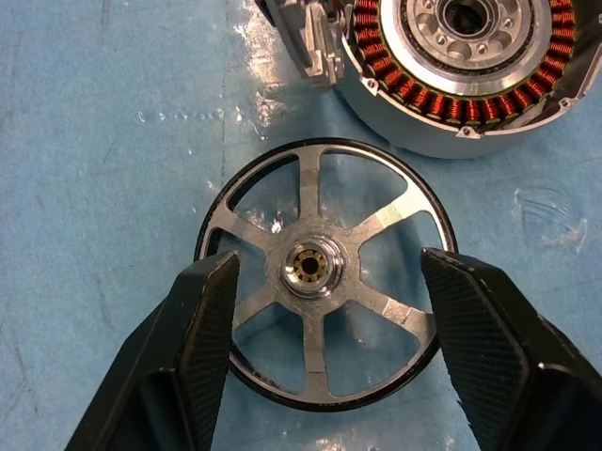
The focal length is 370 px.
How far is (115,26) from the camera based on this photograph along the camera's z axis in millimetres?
152

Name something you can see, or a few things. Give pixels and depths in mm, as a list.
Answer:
- spoked rotor [320,272]: 110 mm

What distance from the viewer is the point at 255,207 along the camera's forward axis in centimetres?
14.0

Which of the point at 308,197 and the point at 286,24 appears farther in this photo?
the point at 308,197

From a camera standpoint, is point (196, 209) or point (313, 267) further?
point (196, 209)

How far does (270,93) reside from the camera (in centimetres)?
14.8

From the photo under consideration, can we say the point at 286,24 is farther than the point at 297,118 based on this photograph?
No

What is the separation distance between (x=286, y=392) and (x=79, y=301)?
0.09 metres

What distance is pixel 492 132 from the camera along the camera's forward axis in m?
0.11

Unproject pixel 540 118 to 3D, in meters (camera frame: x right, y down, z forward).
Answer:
(0.078, -0.036, 0.117)

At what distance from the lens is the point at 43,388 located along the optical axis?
0.13 meters

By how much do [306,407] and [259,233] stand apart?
54mm

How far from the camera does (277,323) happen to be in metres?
0.13

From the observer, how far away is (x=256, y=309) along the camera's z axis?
115 mm

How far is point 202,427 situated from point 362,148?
96mm

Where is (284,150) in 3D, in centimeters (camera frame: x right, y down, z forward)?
(-0.5, -2.7, 12.9)

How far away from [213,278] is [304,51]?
0.178ft

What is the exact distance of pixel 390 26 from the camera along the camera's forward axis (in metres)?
0.12
